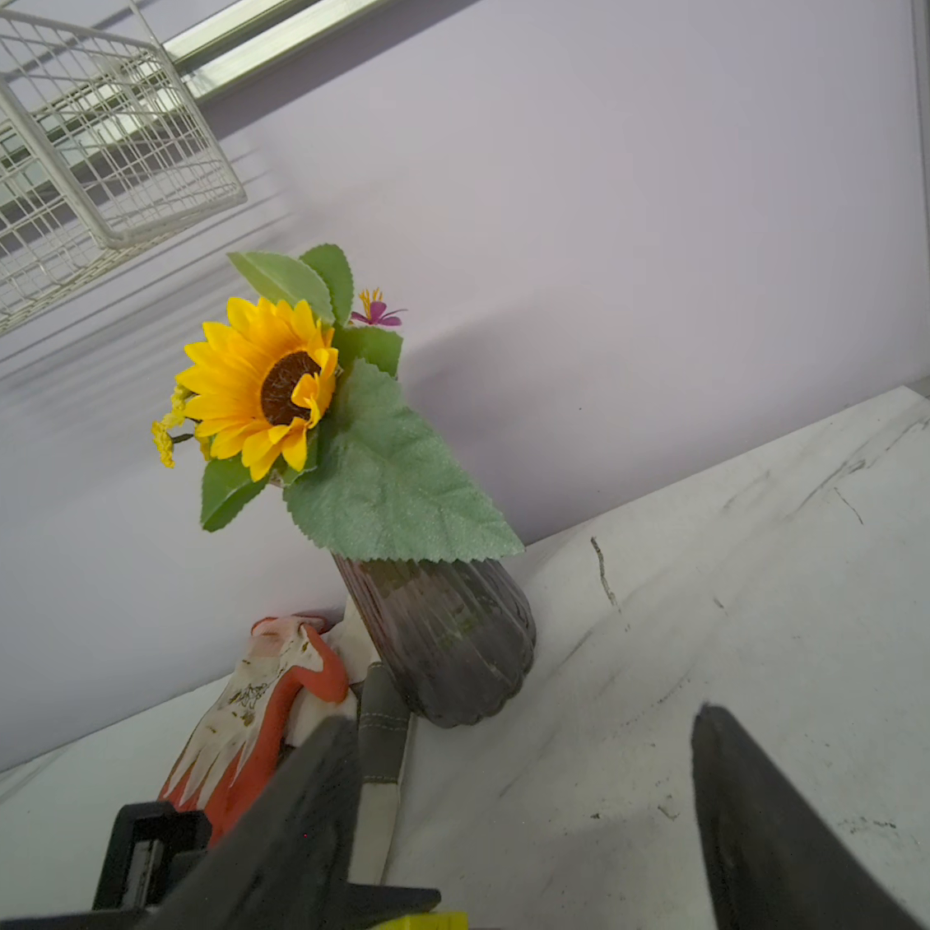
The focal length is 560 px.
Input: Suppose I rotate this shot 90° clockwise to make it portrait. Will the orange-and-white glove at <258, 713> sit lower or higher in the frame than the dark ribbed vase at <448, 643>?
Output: Higher
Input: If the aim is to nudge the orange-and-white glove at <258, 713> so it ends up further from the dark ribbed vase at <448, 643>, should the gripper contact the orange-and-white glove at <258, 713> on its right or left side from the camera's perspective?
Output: Right
